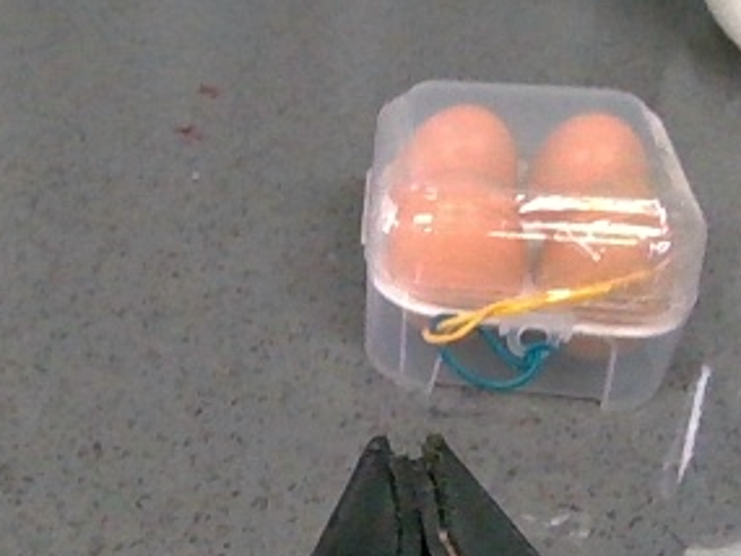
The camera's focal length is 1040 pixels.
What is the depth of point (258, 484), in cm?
28.8
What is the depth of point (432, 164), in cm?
33.4
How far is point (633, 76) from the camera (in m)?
0.552
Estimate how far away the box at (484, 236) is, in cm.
30.5
